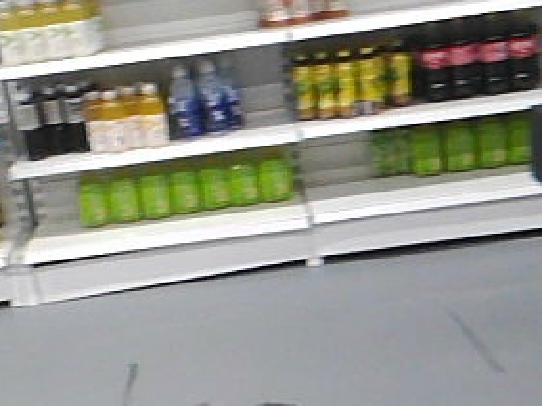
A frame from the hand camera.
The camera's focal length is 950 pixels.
* **the spot at (144, 399) depth value:** 7.2 ft
* **deeper object, the spot at (8, 339) vs the spot at (244, 69):** the spot at (244, 69)
* **point-to-point distance the spot at (443, 299)–the spot at (422, 282):** 0.5 ft
* **depth of the spot at (422, 282):** 8.8 ft
* **the spot at (150, 380) depth from viewpoint:** 7.5 ft
* **estimated 3D distance, the spot at (150, 380) to the spot at (244, 69):** 4.0 ft
* **real distance the spot at (144, 399) to the spot at (8, 339):** 2.0 ft
